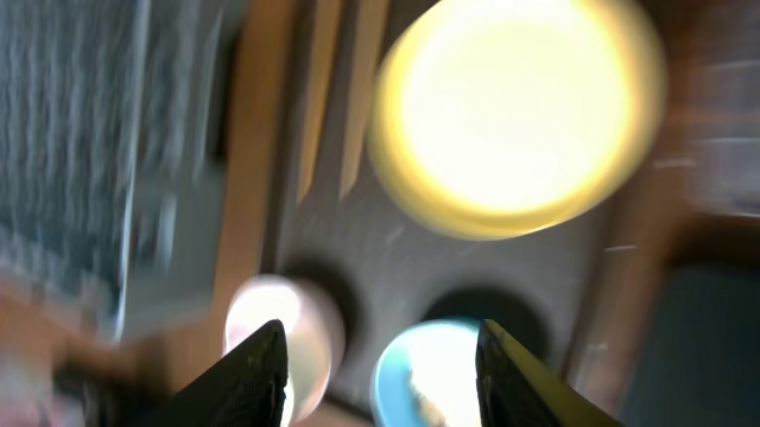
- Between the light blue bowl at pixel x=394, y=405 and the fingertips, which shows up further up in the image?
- the fingertips
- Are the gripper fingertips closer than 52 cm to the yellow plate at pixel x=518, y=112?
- yep
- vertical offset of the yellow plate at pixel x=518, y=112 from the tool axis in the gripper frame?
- 2.1 cm up
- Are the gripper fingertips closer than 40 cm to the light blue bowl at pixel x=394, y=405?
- yep
